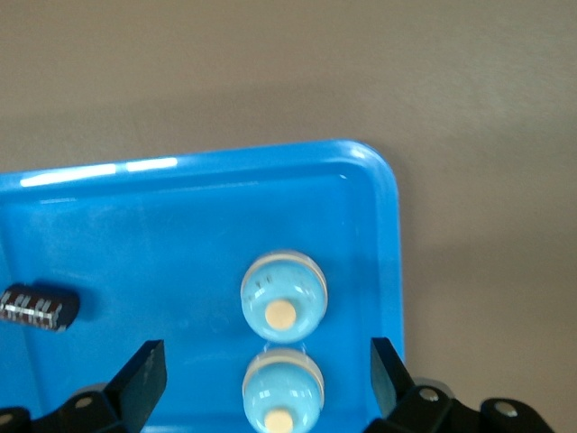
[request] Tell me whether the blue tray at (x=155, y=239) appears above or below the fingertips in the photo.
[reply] Above.
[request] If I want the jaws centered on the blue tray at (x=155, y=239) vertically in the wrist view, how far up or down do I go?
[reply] Up 1.2 inches.
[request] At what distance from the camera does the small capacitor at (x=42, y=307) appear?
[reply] 10.2 inches.
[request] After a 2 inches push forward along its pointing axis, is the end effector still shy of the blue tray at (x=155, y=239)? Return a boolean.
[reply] True
